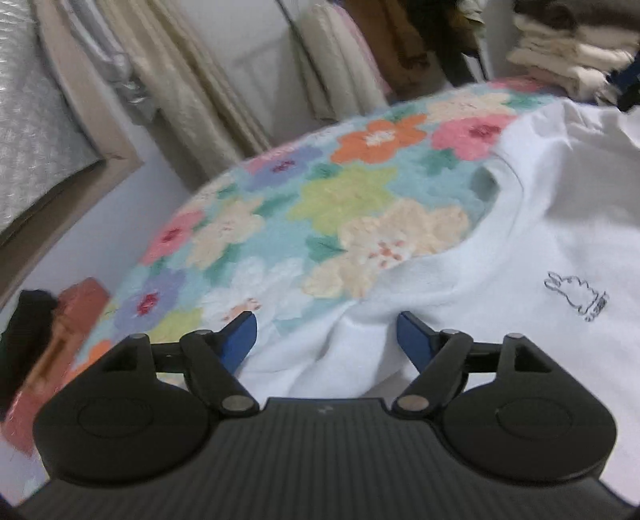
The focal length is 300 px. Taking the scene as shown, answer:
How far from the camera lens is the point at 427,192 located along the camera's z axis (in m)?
0.30

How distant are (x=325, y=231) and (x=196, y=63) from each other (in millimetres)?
1041

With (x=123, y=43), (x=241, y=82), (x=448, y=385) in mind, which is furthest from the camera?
(x=241, y=82)

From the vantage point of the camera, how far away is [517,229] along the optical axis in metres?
0.20

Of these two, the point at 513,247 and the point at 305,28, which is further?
the point at 305,28

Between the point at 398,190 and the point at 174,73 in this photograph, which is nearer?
the point at 398,190

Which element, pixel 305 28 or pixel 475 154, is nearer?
pixel 475 154

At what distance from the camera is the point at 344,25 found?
2.108ft

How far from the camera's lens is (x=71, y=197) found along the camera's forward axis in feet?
2.27

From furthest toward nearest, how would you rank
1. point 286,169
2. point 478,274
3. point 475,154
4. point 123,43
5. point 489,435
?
point 123,43 > point 286,169 > point 475,154 > point 478,274 > point 489,435

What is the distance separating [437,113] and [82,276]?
1030 mm

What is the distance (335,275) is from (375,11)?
811 millimetres

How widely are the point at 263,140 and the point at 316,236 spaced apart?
0.98 metres

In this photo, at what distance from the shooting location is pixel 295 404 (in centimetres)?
6.0

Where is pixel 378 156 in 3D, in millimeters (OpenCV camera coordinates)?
(78, -136, 421)

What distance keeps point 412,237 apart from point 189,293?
0.28 metres

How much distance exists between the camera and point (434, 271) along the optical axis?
18.0cm

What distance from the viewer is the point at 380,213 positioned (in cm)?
31.1

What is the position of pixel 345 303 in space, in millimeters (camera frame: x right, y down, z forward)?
(16, 43, 232)

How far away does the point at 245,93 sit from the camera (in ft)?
3.81

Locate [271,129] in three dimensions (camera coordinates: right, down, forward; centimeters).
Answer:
(-24.4, -54.5, 126.9)

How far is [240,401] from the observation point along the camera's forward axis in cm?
6.1

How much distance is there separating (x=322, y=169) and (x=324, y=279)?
251 millimetres
